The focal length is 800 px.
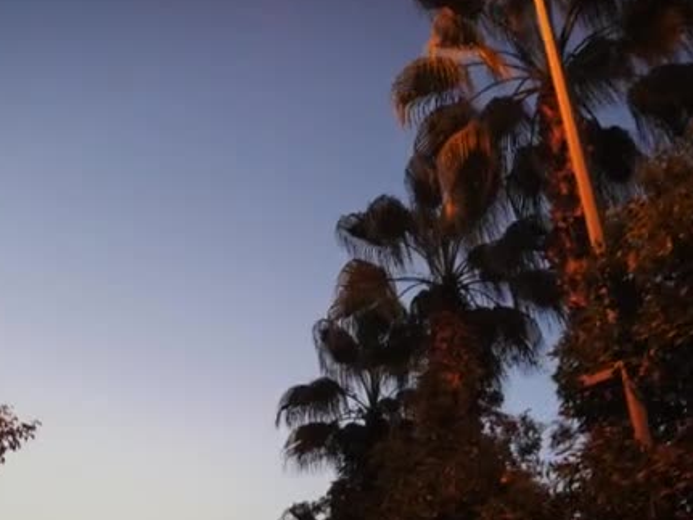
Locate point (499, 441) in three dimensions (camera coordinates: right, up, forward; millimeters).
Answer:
(2334, -2776, 12156)

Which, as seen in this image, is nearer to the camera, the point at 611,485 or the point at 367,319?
the point at 611,485

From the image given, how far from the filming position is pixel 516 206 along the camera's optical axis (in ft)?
42.4

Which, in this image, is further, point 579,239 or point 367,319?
point 367,319

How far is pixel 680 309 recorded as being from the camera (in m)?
5.92

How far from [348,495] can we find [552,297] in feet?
22.4

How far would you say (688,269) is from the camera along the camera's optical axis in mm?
5855

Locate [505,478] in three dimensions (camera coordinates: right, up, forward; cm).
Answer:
(200, -274, 998)

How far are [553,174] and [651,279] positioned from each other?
5.22 meters

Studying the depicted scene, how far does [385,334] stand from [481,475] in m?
6.20

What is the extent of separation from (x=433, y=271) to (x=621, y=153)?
5.43 m

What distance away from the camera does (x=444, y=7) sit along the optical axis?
13.1 metres

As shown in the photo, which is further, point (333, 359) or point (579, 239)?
point (333, 359)

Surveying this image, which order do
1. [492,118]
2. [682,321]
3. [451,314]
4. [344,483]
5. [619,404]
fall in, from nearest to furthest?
1. [682,321]
2. [619,404]
3. [492,118]
4. [451,314]
5. [344,483]

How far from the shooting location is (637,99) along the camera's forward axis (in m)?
11.4

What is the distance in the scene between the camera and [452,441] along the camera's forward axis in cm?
1263

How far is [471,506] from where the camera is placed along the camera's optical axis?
1145cm

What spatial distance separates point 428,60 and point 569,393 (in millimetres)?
6888

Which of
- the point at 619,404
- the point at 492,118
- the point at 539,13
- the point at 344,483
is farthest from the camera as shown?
the point at 344,483

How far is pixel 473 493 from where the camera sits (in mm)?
11445

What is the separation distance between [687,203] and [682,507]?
2338 mm

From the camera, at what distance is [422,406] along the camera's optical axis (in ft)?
45.6

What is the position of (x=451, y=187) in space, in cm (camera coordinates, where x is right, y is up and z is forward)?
(159, 110, 1215)
